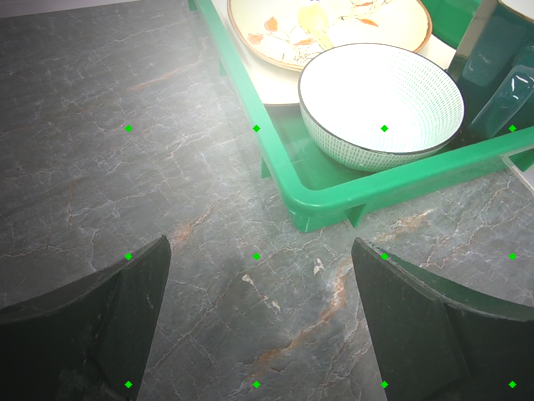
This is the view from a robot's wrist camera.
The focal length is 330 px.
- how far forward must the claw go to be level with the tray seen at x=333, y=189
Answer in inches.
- 1.5 inches
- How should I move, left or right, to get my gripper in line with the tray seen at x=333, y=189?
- right
